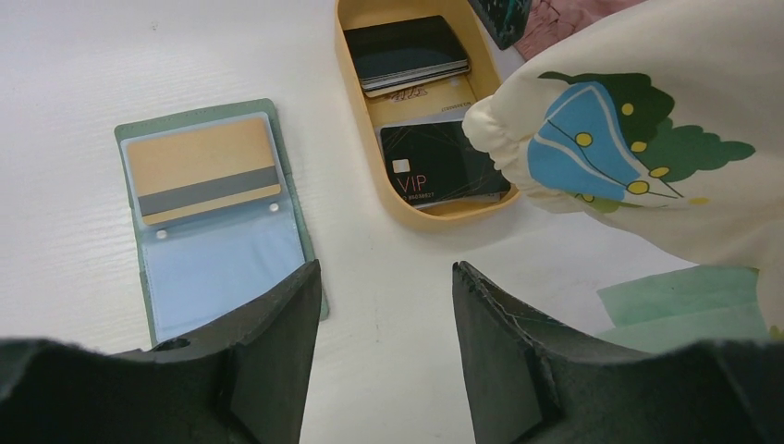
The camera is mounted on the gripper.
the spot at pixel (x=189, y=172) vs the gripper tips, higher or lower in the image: higher
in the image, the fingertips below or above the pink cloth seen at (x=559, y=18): below
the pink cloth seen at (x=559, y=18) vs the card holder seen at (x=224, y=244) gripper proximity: the card holder
